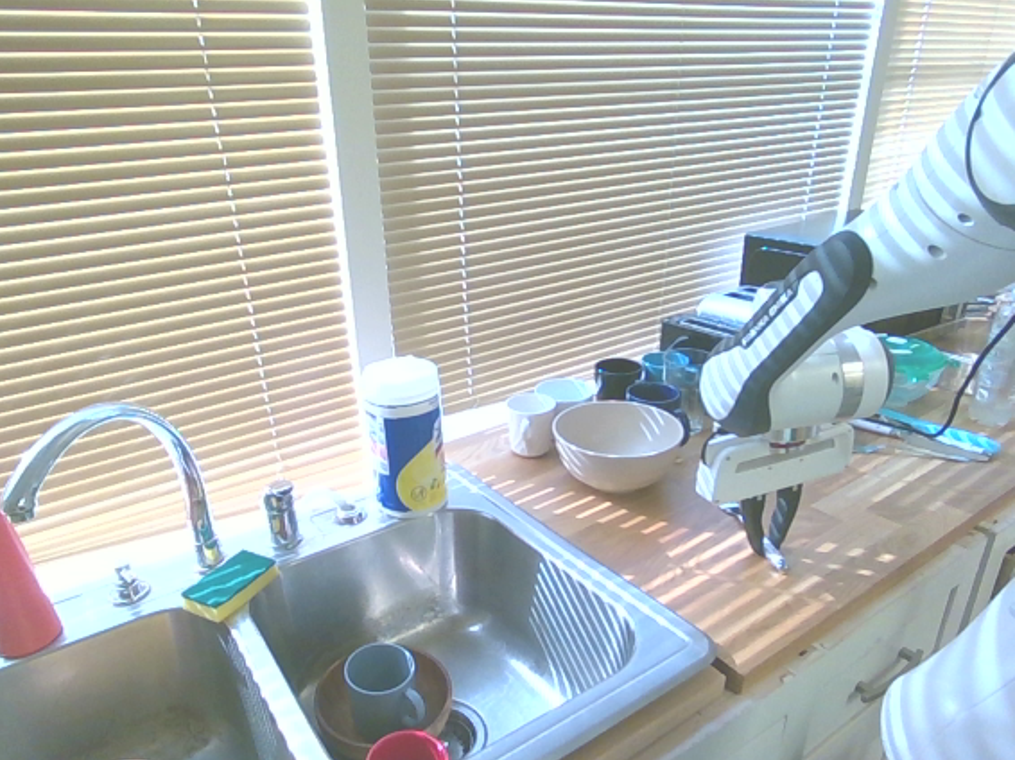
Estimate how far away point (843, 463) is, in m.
0.859
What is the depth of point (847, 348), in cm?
67.1
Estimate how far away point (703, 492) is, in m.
0.831
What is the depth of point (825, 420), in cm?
68.9
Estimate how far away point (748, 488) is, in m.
0.831
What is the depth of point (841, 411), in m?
0.679
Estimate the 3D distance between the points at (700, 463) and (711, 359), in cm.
17.5
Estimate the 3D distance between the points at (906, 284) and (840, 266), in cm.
4.5
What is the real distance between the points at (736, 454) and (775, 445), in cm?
4.9
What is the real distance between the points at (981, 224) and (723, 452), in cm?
38.8
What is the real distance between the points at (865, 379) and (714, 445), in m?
0.183
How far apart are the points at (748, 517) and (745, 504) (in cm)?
1.7
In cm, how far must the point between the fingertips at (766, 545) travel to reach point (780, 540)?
1.9
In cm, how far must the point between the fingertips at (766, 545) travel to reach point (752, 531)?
4.6
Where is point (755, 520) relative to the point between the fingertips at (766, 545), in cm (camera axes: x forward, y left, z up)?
-3.7, 3.0, 3.8
